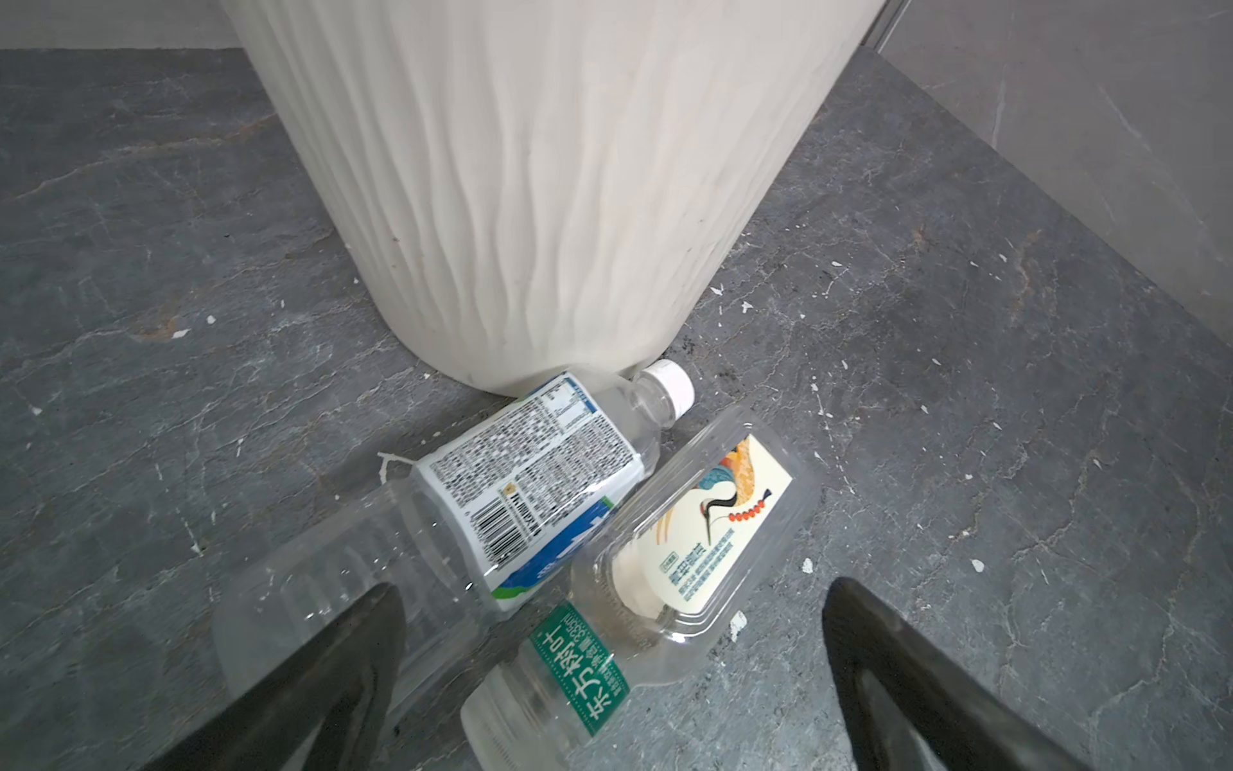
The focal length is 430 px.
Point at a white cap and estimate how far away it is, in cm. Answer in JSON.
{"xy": [665, 371], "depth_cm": 22.2}
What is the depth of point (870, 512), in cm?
25.9
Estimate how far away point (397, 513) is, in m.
0.149
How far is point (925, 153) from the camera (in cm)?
51.3
